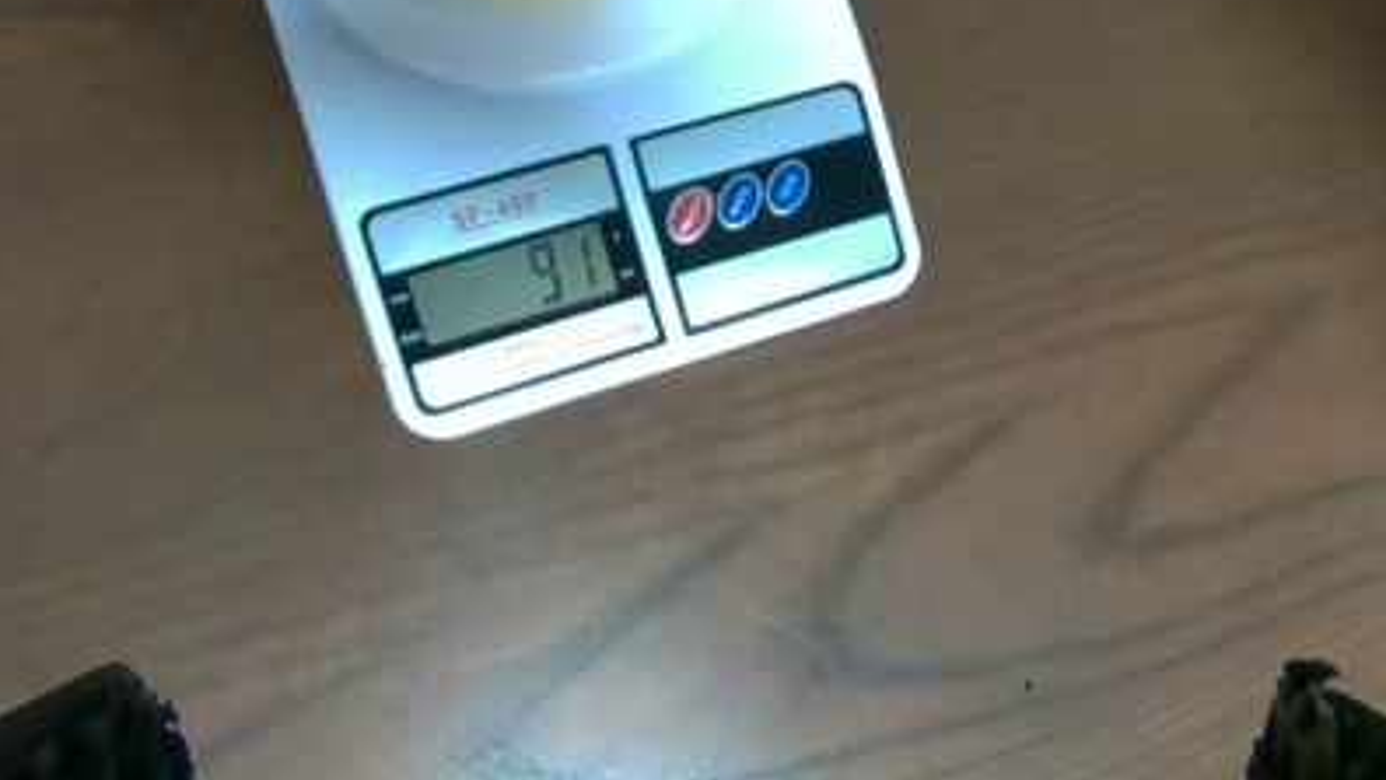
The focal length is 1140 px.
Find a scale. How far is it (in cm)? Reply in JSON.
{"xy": [628, 222], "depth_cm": 30.7}
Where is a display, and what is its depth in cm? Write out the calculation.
Position in the image: (544, 274)
Edge pixels: (422, 310), (607, 256)
Apparent span = sqrt((607 - 422)^2 + (310 - 256)^2) = 193 px
Actual span: about 5.0 cm
Distance from the camera = focal length * actual span / apparent span = 1140 * 5.0 / 193 = 29.5 cm
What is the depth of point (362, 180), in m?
0.29
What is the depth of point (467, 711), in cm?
30.5
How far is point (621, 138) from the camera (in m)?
0.31
